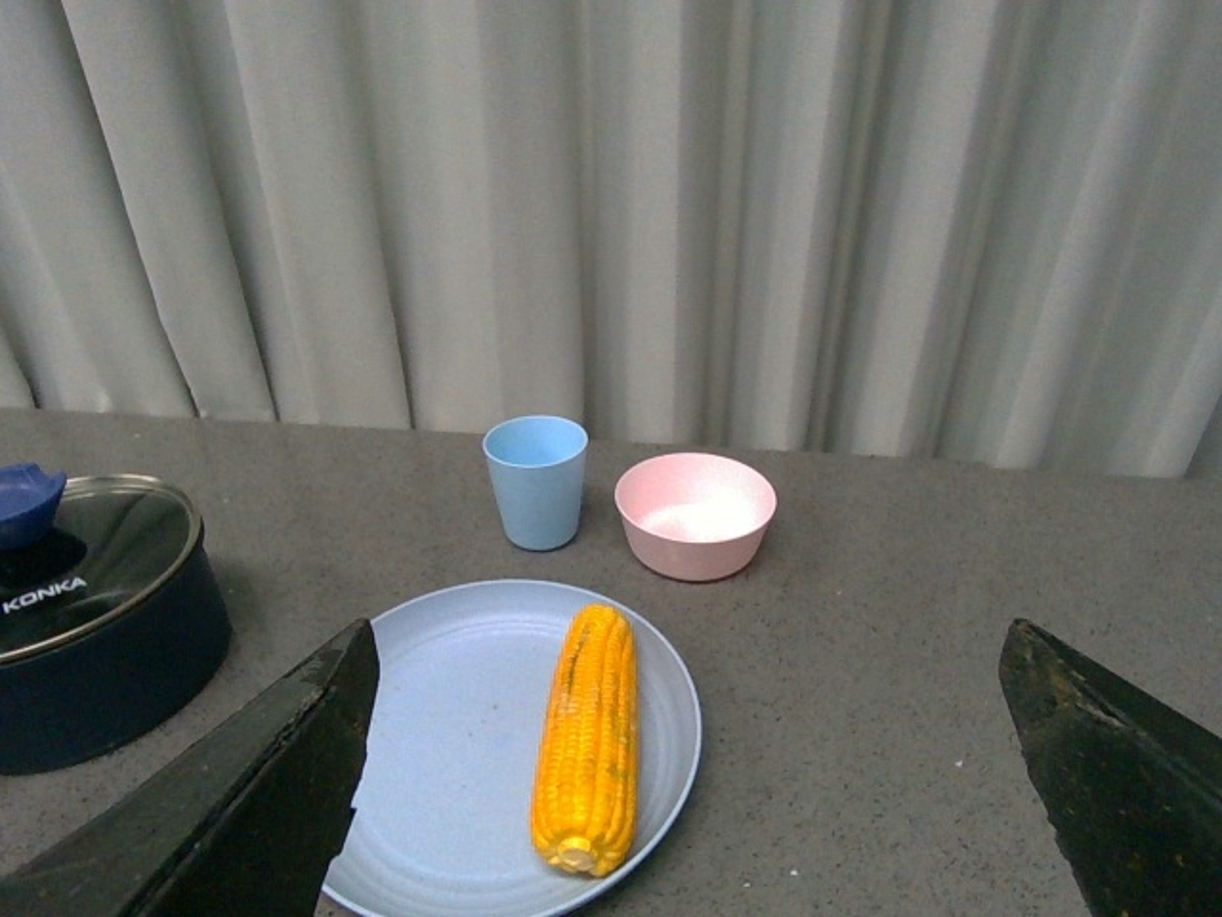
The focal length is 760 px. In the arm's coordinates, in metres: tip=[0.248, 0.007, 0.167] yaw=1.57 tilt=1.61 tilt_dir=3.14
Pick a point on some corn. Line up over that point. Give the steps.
Corn: at (583, 803)
Where the gripper would land: below the image
Error right in the image ≈ -0.027 m
Error up in the image ≈ 0.153 m
Image right, in the arm's axes = (cos(yaw), sin(yaw)) = (cos(1.57), sin(1.57)) = (0.001, 1.000)
Image up, in the arm's axes = (-sin(yaw), cos(yaw)) = (-1.000, 0.001)
Move = error right × image right + error up × image up = -0.027 × (0.001, 1.000) + 0.153 × (-1.000, 0.001) = (-0.153, -0.027) m
New position = tip + move = (0.248, 0.007) + (-0.153, -0.027) = (0.095, -0.020) m
Length of the move = √((-0.153)² + (-0.027)²) = 0.155 m
Already lined up (within 0.02 m)? 0.155 ≥ 0.02, so no
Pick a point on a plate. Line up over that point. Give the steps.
Plate: at (440, 835)
Where the gripper would land: below the image
Error right in the image ≈ -0.099 m
Error up in the image ≈ 0.165 m
Image right, in the arm's axes = (cos(yaw), sin(yaw)) = (cos(1.57), sin(1.57)) = (0.001, 1.000)
Image up, in the arm's axes = (-sin(yaw), cos(yaw)) = (-1.000, 0.001)
Move = error right × image right + error up × image up = -0.099 × (0.001, 1.000) + 0.165 × (-1.000, 0.001) = (-0.165, -0.099) m
New position = tip + move = (0.248, 0.007) + (-0.165, -0.099) = (0.083, -0.092) m
Length of the move = √((-0.165)² + (-0.099)²) = 0.192 m
Already lined up (within 0.02 m)? 0.192 ≥ 0.02, so no
